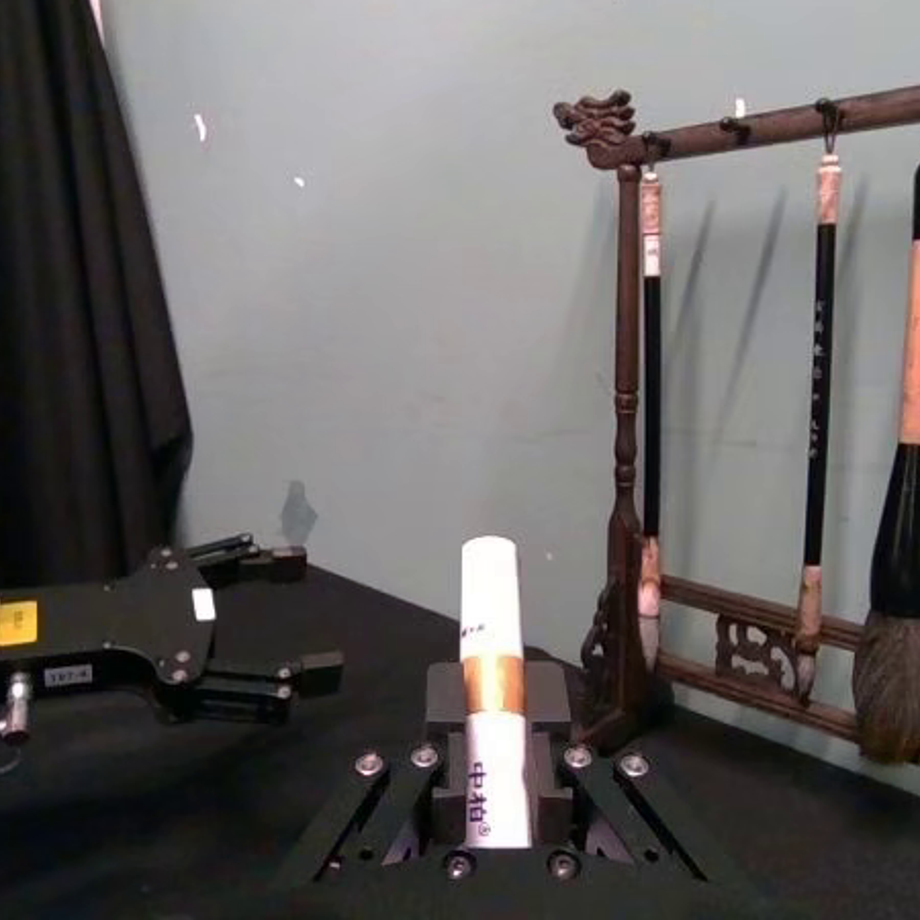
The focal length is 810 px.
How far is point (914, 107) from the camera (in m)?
0.314
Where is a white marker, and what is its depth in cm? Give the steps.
Pixel: (491, 581)
Edge pixels: (466, 693), (523, 691)
Apparent span = √((523 − 466)² + (693 − 691)²) = 57 px
True span ≈ 1.1 cm
Depth = focal length × true span / apparent span = 810 × 1.1 / 57 = 15.6 cm
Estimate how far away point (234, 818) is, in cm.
40.9
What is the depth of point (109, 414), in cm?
91.3
